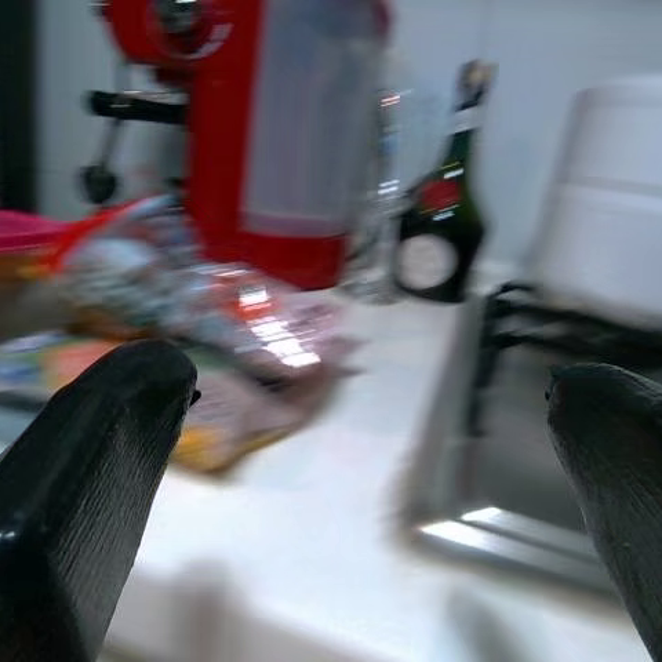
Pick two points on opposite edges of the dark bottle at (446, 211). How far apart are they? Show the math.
Real size ≈ 23.9 cm
Endpoints: (421, 297), (490, 67)
Apparent size = √((490 − 421)² + (297 − 67)²) = 240 px
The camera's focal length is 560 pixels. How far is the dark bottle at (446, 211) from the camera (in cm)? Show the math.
Distance from the camera = focal length × real size / apparent size = 560 × 23.9 / 240 = 55.8 cm
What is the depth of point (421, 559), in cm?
19.1
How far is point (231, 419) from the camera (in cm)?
24.0
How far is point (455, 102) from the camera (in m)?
0.550
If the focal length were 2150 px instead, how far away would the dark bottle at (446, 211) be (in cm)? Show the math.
Distance from the camera = focal length × real size / apparent size = 2150 × 23.9 / 240 = 214.1 cm
